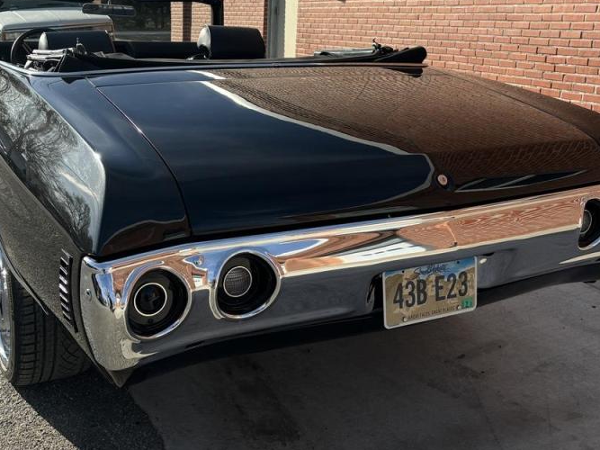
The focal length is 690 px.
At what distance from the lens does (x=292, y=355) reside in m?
2.84

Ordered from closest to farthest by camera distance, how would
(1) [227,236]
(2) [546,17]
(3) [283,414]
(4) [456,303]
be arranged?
(1) [227,236], (4) [456,303], (3) [283,414], (2) [546,17]

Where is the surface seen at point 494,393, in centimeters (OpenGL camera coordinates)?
(71, -62, -266)

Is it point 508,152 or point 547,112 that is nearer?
point 508,152

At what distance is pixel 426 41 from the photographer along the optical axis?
7.85 m

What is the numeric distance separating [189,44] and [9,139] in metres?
1.95

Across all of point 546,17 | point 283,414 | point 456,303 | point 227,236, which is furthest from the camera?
point 546,17

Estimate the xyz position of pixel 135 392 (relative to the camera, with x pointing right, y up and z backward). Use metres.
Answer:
(-0.61, -0.62, -2.56)

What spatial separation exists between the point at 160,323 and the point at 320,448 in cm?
89

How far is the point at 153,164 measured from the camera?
1.72 meters

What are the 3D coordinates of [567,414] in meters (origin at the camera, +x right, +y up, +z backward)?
(0.93, -0.66, -2.56)

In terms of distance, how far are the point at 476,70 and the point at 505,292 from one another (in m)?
5.42

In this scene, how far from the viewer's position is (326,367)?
2.78m

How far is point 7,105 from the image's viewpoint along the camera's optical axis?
7.77 feet

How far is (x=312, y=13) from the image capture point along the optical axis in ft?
32.6

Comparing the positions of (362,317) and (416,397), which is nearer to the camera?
(362,317)

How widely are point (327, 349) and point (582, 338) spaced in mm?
1111

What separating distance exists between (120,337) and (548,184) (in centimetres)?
135

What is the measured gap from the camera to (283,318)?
180cm

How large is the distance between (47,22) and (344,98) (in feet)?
31.4

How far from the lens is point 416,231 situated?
1.92m

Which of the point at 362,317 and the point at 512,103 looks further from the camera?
the point at 512,103

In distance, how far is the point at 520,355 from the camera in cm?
296
